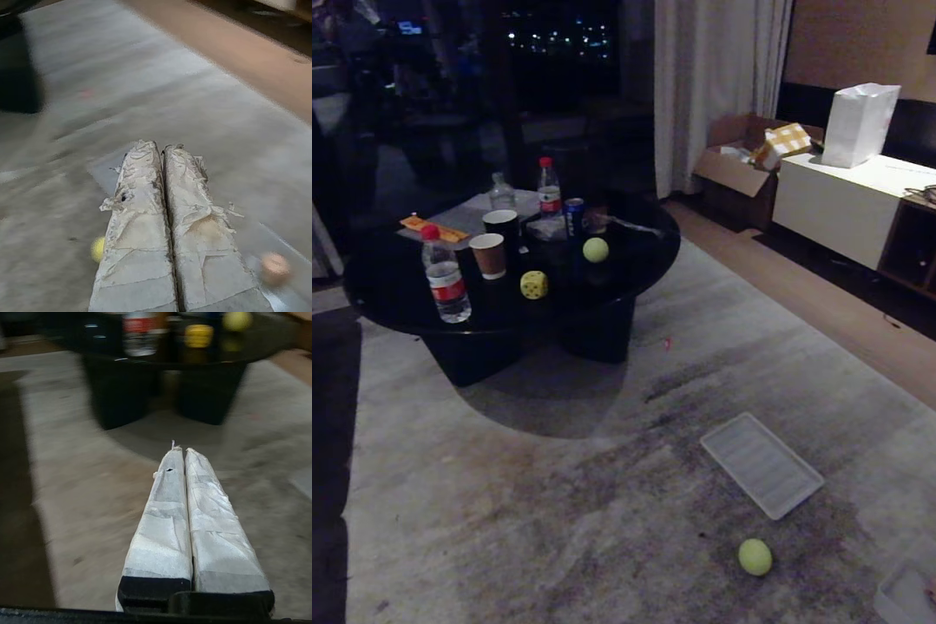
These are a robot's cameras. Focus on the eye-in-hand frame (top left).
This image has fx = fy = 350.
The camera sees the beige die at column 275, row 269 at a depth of 70.7 cm.
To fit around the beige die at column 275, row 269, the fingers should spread 5.8 cm.
